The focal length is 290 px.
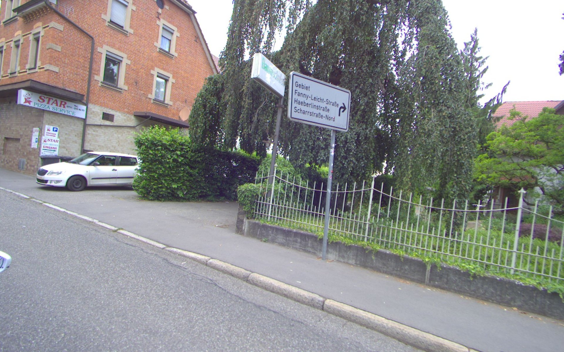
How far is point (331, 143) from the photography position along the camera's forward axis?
30.2 feet

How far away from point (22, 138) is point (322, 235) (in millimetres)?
16109

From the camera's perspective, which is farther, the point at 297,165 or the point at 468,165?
the point at 297,165

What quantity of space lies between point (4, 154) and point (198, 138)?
43.2 feet

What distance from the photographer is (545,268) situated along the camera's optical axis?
5.01 meters

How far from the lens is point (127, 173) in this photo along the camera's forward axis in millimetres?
12072

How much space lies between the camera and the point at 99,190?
37.9 ft

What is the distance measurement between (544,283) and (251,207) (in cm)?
534

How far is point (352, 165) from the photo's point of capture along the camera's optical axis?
27.9 feet

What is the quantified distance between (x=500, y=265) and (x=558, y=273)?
2.66ft

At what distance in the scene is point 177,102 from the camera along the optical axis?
62.3 ft

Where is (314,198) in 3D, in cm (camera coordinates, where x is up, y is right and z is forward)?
(-53, 117, 1086)

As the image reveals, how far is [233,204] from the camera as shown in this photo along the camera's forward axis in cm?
1237

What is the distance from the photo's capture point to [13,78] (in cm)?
1519

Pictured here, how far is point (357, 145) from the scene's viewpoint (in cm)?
910

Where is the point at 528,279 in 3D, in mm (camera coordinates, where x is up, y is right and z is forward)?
(-1376, 3636, 4303)

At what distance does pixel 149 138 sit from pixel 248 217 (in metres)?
5.54

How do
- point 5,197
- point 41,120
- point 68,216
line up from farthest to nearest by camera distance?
point 41,120 > point 5,197 > point 68,216

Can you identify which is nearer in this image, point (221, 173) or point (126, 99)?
point (221, 173)

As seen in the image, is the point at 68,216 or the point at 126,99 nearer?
the point at 68,216

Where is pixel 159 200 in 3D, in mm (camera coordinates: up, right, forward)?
(-586, -4465, 10466)

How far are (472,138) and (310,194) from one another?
5035 millimetres

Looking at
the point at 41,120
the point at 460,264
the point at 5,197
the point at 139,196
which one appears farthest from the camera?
the point at 41,120
